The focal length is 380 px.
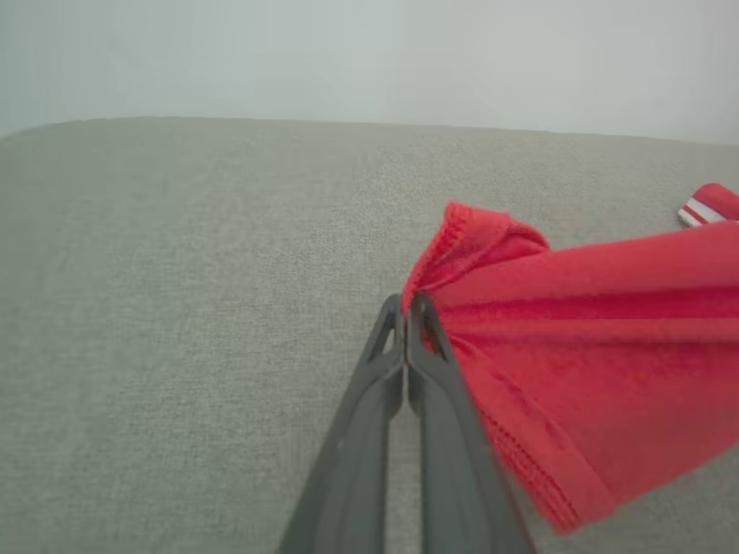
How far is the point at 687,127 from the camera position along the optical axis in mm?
561

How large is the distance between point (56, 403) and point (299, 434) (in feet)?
0.329

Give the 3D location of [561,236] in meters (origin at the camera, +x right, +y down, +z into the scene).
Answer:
(0.124, -0.026, 0.235)

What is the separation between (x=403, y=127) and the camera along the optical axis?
35.8 cm

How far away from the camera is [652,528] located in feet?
0.439

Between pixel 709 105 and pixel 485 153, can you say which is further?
pixel 709 105

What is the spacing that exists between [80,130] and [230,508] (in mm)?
359

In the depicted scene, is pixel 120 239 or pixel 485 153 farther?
pixel 485 153

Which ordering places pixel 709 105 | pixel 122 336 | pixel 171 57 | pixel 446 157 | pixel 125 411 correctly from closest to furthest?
pixel 125 411
pixel 122 336
pixel 446 157
pixel 171 57
pixel 709 105

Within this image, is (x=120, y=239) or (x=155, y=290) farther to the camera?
(x=120, y=239)

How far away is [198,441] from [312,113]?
0.470 metres

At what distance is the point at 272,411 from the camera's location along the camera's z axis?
0.519ft

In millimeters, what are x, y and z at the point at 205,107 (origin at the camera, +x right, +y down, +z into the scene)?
(-218, -226, 510)

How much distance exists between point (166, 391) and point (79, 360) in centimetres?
4.5

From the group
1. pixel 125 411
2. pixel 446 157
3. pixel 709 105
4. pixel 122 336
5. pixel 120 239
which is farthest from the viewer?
pixel 709 105

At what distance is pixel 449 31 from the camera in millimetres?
460

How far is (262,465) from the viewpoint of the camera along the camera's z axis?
0.146 metres

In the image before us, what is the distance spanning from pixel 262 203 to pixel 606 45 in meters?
0.529

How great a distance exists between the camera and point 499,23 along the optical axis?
45.5cm

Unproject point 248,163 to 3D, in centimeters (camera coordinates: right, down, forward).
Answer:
(-9.0, -8.4, 28.6)

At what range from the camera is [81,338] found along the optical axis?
0.589 ft

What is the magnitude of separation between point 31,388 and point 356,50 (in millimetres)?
470

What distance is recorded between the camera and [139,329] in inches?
7.19
